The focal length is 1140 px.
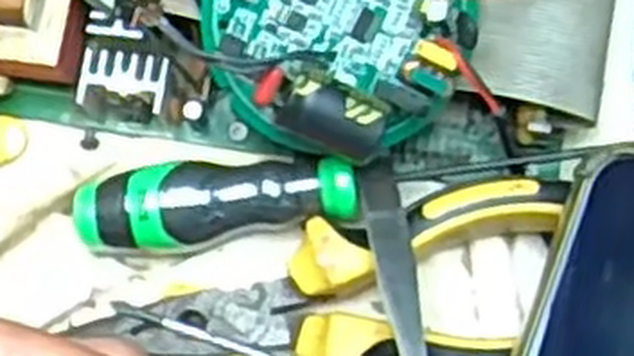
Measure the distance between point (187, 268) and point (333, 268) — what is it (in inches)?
1.75

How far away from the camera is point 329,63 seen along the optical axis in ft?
0.997

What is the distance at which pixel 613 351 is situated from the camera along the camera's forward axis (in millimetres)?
282

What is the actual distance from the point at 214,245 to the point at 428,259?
6.0 centimetres

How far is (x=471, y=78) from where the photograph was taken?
1.004ft

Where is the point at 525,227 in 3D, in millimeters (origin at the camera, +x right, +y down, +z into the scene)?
(57, 13, 321)

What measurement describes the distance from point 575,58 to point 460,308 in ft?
0.247

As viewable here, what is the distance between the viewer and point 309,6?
0.300 metres

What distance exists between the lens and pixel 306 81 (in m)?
0.288

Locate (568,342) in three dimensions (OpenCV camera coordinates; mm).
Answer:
(60, 39, 283)

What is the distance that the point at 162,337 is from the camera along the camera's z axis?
1.025 ft

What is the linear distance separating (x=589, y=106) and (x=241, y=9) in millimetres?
96

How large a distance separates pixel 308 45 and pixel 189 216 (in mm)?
56

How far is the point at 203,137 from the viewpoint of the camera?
1.105ft

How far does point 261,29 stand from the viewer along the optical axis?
0.300 m

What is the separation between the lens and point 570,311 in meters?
0.284

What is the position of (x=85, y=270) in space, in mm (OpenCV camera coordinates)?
(-66, 26, 324)

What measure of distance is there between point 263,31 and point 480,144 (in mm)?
74
